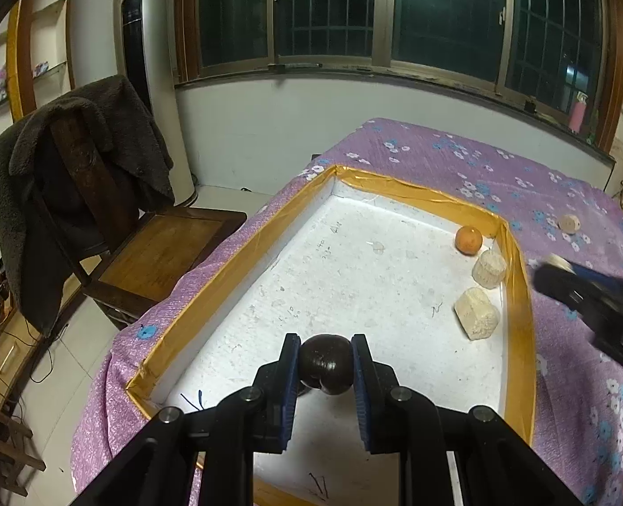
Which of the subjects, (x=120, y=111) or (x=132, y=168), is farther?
(x=132, y=168)

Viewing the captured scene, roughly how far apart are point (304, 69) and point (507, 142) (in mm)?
1075

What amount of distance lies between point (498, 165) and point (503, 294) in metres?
0.431

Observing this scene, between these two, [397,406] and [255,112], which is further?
[255,112]

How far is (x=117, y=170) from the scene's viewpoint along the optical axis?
675 millimetres

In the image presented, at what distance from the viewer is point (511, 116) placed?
3.012 feet

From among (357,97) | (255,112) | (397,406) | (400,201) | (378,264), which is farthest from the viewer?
(255,112)

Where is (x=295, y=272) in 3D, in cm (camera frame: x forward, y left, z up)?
(23.6, 1.4, -1.7)

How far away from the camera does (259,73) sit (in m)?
1.284

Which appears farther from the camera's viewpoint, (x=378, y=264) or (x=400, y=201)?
(x=400, y=201)

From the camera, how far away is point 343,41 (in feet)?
3.918

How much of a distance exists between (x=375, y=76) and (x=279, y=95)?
53.3 centimetres

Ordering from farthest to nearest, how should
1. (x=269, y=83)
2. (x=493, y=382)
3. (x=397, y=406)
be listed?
1. (x=269, y=83)
2. (x=493, y=382)
3. (x=397, y=406)

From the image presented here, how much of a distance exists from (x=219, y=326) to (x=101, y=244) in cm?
73.2

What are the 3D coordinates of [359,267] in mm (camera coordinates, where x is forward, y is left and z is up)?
(243, -42, -13)

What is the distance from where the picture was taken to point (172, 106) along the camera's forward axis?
140.0 cm

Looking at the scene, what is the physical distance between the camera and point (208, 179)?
1.949m

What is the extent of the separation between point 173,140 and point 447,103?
5.226ft

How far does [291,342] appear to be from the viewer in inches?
4.23

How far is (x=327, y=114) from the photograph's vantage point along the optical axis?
1.317 metres

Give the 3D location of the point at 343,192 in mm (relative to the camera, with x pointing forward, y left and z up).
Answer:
(327, -38, 74)

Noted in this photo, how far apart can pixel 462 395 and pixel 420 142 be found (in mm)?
499

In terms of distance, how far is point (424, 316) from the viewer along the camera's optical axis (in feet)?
0.668
